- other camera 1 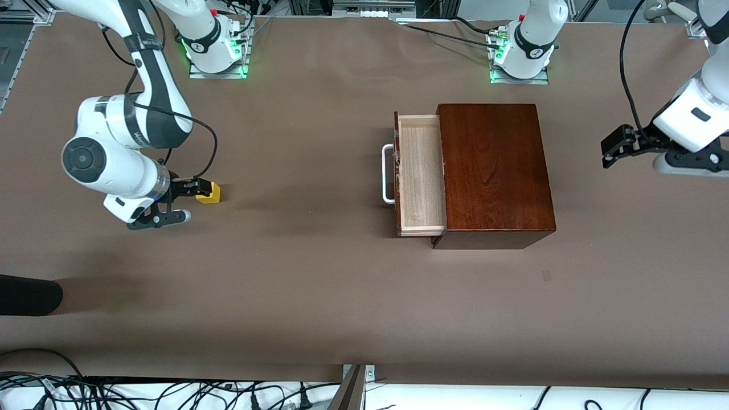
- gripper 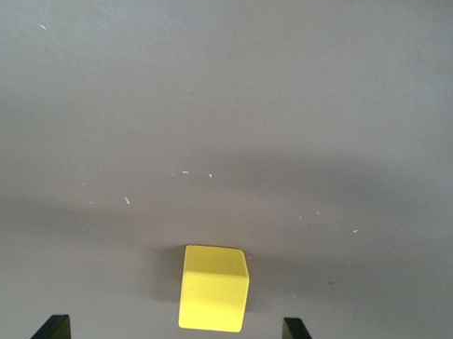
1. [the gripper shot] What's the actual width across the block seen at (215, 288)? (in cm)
5
